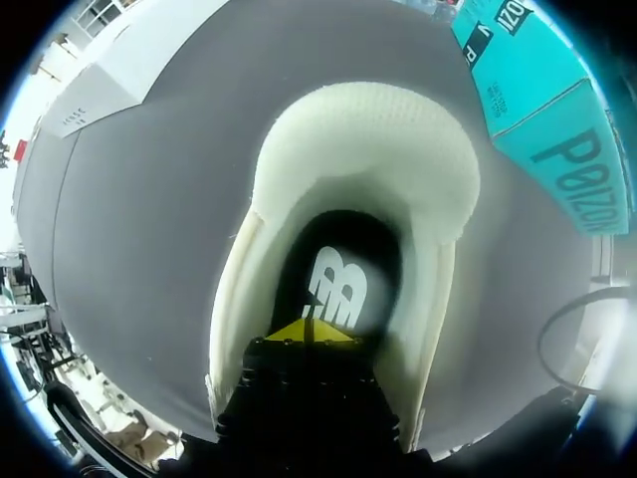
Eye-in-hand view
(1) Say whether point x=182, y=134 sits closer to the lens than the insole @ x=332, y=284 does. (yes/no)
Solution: No
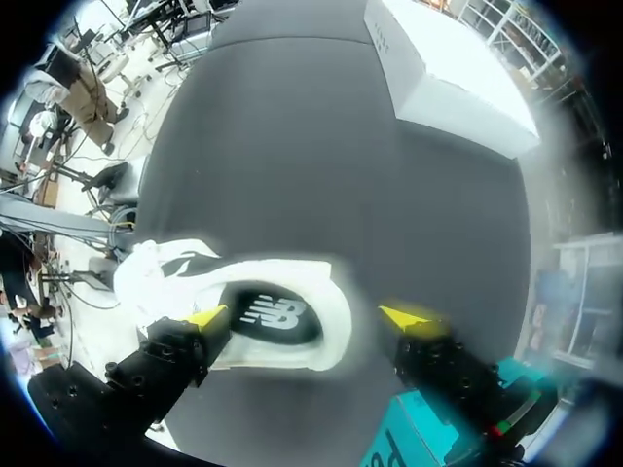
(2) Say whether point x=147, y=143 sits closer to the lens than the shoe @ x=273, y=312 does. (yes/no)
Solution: No
